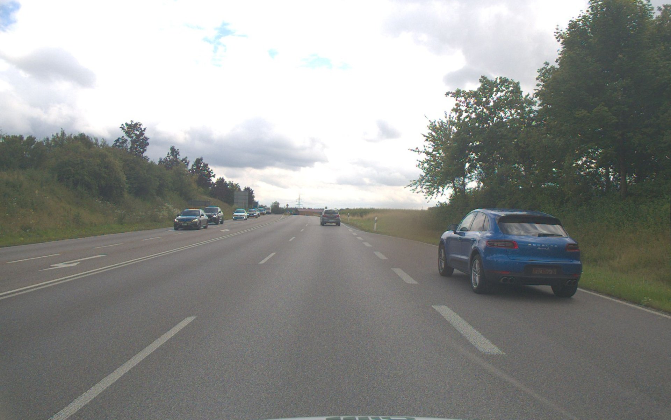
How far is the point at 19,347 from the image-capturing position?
6.28 metres

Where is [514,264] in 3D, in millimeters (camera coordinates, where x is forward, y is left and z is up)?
(9656, -2974, -942)

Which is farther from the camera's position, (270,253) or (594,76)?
(594,76)

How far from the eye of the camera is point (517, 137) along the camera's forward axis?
3386cm

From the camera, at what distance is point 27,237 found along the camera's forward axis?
2997 cm

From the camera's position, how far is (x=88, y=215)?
40.7m

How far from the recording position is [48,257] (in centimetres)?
1822

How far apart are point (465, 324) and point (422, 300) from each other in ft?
6.78

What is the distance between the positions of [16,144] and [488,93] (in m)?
37.2

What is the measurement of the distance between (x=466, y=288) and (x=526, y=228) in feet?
6.59

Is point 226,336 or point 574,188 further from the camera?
point 574,188

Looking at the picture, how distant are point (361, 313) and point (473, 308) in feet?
6.52

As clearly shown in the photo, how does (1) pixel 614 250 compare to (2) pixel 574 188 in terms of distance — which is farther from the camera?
(2) pixel 574 188

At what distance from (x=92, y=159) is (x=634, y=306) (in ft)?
151

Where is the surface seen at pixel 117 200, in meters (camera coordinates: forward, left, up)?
(48.80, 19.34, 0.53)

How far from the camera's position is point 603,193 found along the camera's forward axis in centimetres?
2687

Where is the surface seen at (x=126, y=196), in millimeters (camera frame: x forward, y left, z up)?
(50101, 19064, 848)

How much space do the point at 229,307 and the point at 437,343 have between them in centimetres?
365

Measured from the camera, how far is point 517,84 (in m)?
33.8

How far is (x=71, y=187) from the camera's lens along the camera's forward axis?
4405cm

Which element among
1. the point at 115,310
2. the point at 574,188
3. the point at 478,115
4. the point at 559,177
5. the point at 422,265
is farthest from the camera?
the point at 478,115

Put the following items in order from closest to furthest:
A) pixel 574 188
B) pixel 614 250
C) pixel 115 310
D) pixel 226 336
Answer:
1. pixel 226 336
2. pixel 115 310
3. pixel 614 250
4. pixel 574 188

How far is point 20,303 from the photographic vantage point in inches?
362
